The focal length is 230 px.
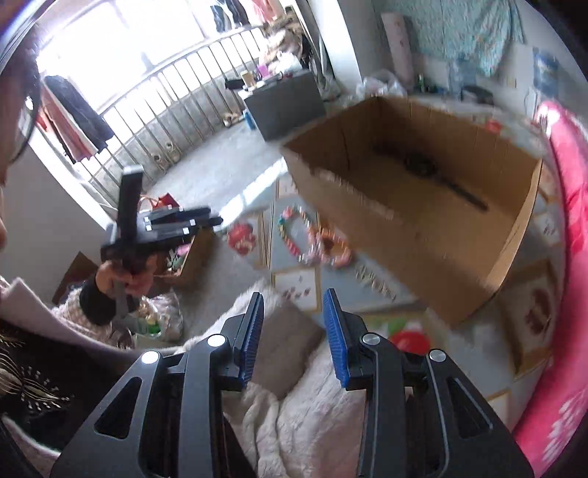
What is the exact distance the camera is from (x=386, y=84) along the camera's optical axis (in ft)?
4.63

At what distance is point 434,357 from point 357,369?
0.03m

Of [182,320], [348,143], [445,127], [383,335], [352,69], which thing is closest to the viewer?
[383,335]

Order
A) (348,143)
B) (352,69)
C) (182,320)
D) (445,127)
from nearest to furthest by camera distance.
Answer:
(445,127) < (348,143) < (182,320) < (352,69)

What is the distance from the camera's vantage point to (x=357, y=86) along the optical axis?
4.845ft

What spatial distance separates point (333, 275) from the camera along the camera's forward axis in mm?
313

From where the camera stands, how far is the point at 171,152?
2099 millimetres

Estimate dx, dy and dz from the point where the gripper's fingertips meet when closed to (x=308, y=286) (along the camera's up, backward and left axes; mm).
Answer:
(-26, -187, -22)

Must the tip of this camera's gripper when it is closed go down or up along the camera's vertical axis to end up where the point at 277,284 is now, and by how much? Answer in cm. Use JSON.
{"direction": "down", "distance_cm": 2.6}

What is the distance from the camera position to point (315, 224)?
0.38 meters

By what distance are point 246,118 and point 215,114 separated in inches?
21.86

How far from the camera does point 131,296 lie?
0.29 metres

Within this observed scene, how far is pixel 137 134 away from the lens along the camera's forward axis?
1763 mm

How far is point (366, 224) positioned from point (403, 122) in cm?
24.5

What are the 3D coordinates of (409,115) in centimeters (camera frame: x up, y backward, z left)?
(22.8, -31.6, -20.9)

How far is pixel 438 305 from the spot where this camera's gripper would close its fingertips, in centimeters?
19.2

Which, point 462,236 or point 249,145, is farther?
point 249,145

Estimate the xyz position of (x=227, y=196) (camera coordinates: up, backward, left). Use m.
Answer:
(0.302, -1.394, 0.412)

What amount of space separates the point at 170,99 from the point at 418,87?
250.0cm

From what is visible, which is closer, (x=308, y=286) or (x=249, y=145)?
(x=308, y=286)

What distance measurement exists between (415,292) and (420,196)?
0.17 meters

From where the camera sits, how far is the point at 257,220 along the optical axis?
1.414ft

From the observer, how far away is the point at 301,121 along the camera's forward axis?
1612mm

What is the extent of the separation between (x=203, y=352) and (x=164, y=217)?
29.6 centimetres

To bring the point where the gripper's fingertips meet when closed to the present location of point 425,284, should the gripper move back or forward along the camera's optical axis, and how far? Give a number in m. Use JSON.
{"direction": "forward", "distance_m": 0.084}

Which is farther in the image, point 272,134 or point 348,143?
point 272,134

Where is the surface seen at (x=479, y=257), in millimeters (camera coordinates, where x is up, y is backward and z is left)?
(-21, -238, -266)
